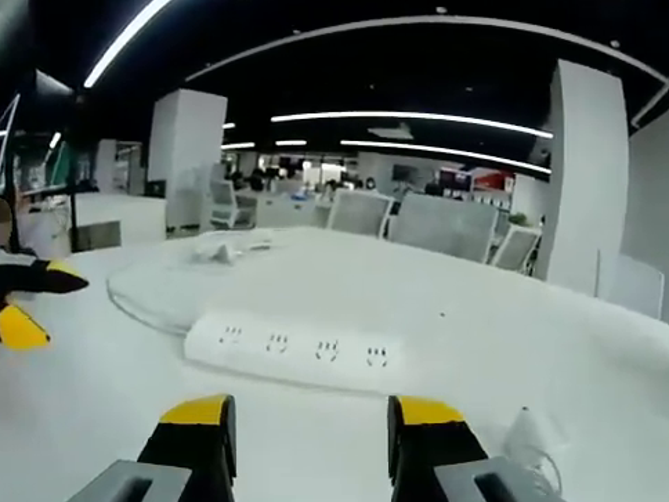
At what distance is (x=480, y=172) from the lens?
160.16 inches

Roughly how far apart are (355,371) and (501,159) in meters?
4.648

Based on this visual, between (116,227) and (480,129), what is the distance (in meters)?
4.660

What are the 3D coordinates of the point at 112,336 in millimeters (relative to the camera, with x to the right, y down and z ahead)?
(-243, 91, 246)

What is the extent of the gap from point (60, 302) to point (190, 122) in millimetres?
4806

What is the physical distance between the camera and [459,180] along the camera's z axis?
4097 mm

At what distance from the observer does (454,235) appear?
42.34 inches

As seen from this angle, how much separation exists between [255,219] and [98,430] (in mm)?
3305

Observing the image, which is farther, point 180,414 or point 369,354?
point 369,354

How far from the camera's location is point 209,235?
807 mm

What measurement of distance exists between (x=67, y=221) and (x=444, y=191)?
4.504 meters

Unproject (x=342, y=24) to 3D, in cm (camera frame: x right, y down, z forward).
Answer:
(12.7, -221.5, 224.1)

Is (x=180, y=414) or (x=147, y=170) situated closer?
(x=180, y=414)

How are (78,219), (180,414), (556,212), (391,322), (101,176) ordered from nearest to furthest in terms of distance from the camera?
(180,414), (391,322), (78,219), (556,212), (101,176)

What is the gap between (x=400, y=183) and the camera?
4.485 metres

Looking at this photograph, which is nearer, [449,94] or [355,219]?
[355,219]

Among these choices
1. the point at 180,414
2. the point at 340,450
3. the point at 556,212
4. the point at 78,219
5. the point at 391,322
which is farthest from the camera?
the point at 556,212

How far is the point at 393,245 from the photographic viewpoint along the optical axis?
103.5cm

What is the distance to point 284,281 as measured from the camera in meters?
0.506

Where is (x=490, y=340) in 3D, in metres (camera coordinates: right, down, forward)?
(0.227, 0.124, 0.369)

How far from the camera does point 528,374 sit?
0.285m

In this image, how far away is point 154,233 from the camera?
1.920 m

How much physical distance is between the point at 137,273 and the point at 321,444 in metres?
0.445
